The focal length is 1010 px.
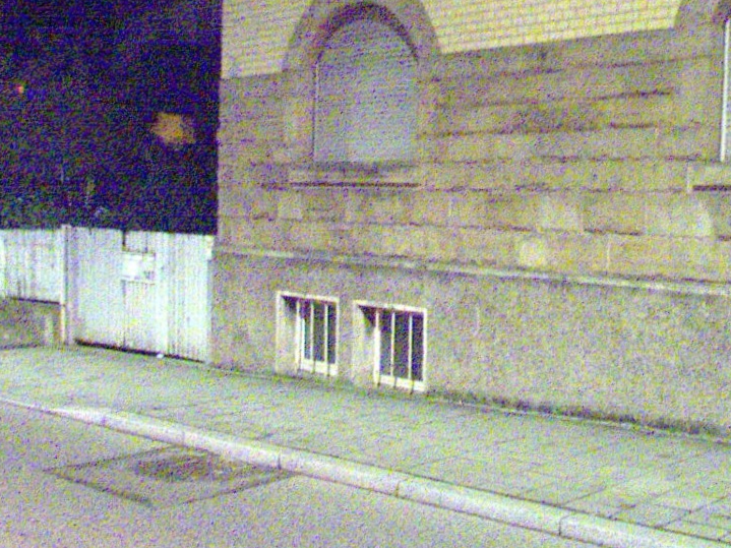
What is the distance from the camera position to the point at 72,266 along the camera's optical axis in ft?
45.7

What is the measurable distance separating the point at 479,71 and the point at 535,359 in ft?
7.72

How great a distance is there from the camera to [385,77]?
9.50 metres

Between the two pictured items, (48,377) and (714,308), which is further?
(48,377)

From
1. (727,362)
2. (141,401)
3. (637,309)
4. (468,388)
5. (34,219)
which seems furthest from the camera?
(34,219)

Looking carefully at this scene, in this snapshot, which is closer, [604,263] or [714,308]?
[714,308]

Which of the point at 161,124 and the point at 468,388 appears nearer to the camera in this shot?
the point at 468,388

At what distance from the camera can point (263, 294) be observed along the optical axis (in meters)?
10.6

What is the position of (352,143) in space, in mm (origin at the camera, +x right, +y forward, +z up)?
(-104, 9921, 1234)

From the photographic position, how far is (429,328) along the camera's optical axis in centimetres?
874

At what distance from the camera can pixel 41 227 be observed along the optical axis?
15.8 meters

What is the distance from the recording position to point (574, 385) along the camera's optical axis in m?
7.51

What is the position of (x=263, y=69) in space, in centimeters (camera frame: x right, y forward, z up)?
(-102, 1062, 205)

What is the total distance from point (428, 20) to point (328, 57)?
1.66 metres

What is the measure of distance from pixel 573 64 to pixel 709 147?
133 cm

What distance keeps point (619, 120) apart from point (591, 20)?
0.81 metres

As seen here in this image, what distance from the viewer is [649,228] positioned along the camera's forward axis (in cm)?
710

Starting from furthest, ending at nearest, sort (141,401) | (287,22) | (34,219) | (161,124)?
1. (161,124)
2. (34,219)
3. (287,22)
4. (141,401)

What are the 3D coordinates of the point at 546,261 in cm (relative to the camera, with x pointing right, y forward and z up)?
(142, 779, 9)

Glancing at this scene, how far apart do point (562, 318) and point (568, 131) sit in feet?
4.58

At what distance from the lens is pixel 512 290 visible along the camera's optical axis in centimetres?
801

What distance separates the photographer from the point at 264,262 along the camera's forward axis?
10556 mm

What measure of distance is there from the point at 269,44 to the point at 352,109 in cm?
131
